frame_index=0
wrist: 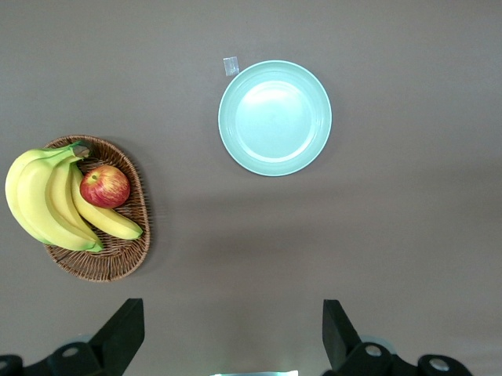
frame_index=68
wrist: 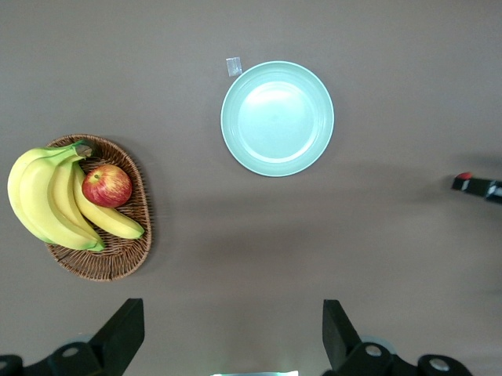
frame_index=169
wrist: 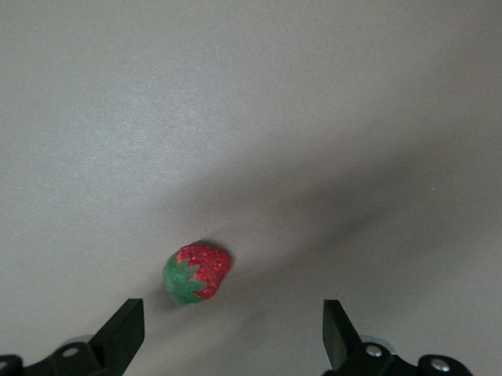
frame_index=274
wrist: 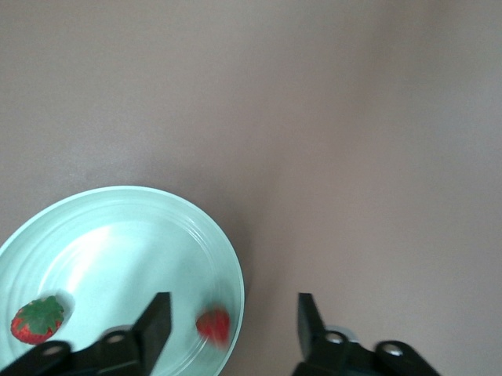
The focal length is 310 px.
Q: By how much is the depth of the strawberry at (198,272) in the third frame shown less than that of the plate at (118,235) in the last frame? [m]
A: 0.091m.
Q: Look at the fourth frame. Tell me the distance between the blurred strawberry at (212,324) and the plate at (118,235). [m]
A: About 0.114m.
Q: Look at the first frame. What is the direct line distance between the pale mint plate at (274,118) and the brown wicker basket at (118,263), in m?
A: About 0.408m.
